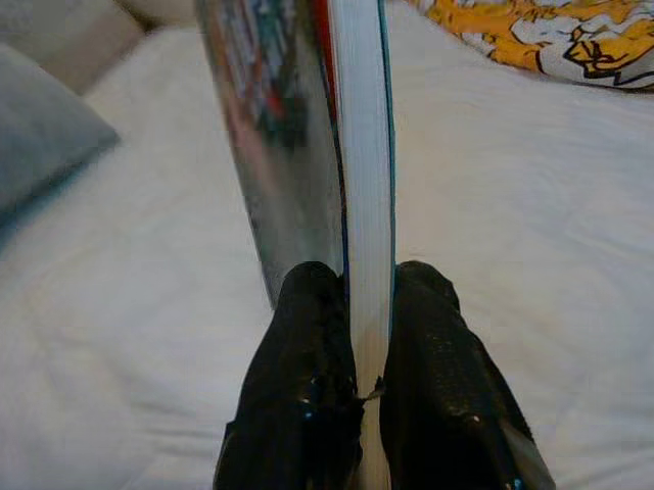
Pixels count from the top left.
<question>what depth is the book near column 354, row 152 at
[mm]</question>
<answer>roughly 68 mm</answer>
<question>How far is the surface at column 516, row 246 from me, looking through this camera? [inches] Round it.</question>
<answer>roughly 14 in</answer>
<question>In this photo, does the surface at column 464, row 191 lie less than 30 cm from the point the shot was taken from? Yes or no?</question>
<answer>no</answer>
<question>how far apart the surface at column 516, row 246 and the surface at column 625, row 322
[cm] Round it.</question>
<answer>roughly 10 cm</answer>
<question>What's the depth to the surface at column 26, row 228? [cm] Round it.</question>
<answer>roughly 42 cm</answer>
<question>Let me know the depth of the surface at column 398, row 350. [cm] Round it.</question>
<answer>roughly 7 cm</answer>
